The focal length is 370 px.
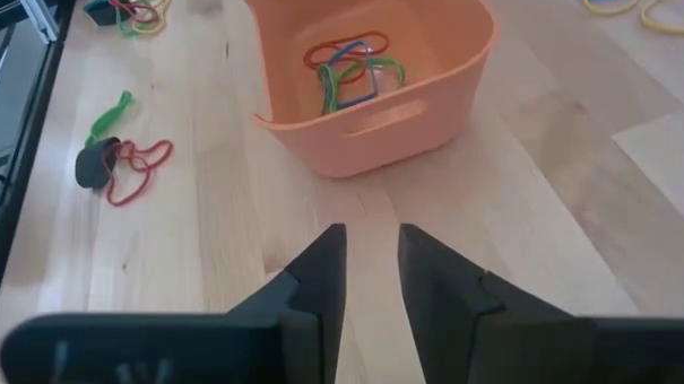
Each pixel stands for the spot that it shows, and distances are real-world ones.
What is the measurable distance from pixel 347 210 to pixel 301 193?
0.039 meters

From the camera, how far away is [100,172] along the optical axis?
1.046 feet

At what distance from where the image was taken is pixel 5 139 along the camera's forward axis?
15.82 inches

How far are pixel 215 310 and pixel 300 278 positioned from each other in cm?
19.0

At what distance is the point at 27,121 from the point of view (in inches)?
16.05

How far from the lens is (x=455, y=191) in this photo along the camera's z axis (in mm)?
237

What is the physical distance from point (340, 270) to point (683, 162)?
0.231 metres

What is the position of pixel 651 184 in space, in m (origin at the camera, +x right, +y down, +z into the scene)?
(0.175, -0.004, 0.208)

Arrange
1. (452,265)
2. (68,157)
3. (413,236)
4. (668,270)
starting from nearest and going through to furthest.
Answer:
(452,265) < (413,236) < (668,270) < (68,157)

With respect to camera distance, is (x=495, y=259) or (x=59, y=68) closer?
(x=495, y=259)

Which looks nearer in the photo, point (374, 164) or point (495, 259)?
point (495, 259)

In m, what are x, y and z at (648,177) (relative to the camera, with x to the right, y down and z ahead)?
(0.175, -0.008, 0.210)

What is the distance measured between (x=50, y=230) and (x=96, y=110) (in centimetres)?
14.2

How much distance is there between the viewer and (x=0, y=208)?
0.337m

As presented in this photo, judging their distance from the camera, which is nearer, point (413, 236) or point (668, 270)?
point (413, 236)

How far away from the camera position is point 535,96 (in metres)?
0.256

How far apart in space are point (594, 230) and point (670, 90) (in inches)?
4.45

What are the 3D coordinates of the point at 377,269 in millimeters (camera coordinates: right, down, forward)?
(21, 47, 224)

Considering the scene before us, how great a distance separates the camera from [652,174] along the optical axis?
0.211 meters

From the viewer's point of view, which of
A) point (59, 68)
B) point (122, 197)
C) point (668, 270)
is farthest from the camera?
point (59, 68)

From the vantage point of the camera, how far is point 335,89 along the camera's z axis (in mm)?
295

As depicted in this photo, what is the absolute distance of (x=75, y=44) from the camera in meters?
0.474

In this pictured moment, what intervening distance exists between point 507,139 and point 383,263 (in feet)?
0.384
